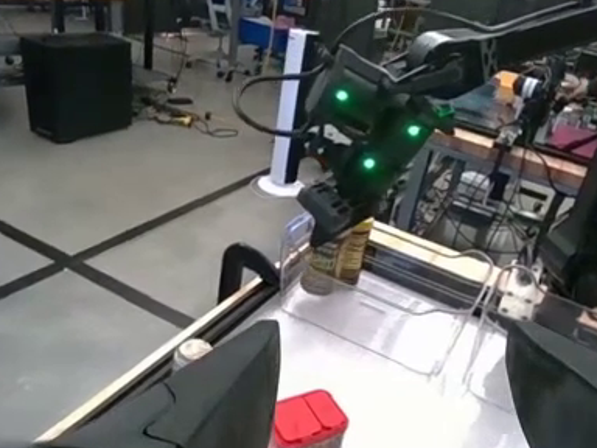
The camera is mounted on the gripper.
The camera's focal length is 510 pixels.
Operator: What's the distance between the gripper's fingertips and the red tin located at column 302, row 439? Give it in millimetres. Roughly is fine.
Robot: About 318 millimetres
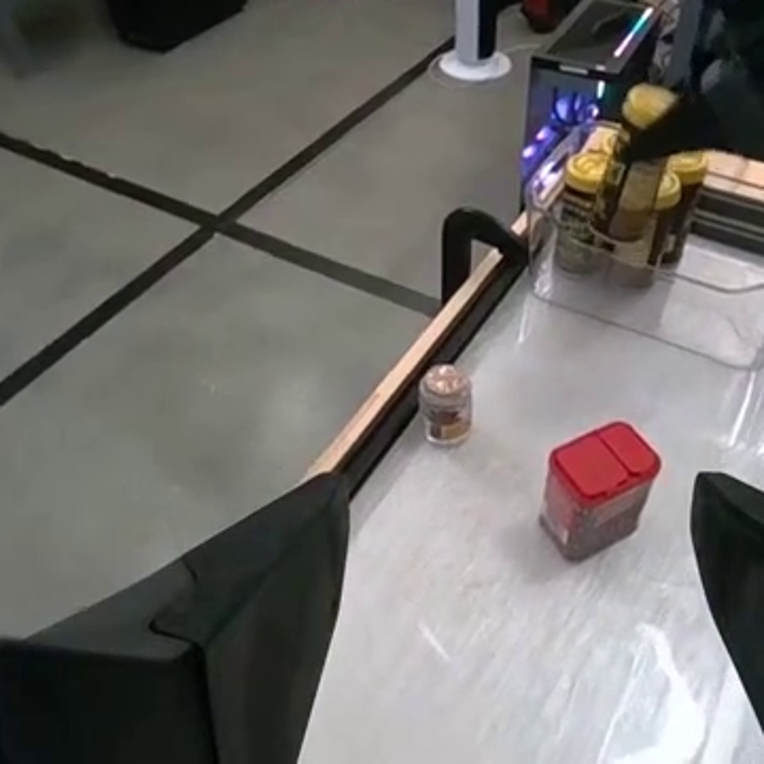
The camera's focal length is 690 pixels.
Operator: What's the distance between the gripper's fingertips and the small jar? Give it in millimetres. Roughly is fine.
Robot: About 414 millimetres
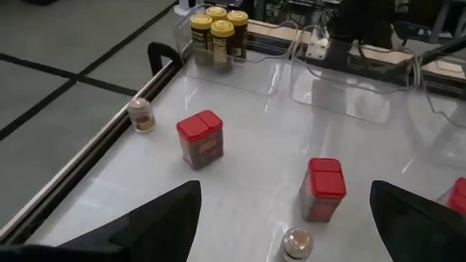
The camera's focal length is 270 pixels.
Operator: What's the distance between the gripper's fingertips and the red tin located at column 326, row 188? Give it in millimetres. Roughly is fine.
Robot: About 266 millimetres
